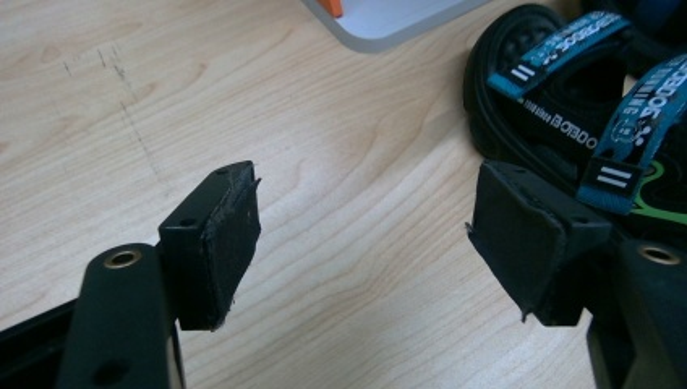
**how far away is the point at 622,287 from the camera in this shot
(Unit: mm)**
Depth: 63 millimeters.

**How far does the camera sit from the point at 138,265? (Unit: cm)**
Its depth is about 6.9 centimeters.

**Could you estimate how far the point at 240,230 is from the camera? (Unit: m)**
Roughly 0.092 meters from the viewpoint.

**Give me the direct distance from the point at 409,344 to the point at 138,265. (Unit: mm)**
Roughly 126 millimeters in a straight line.

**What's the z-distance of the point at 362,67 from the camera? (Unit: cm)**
Maybe 23.2 centimeters.

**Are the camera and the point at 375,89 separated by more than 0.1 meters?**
yes

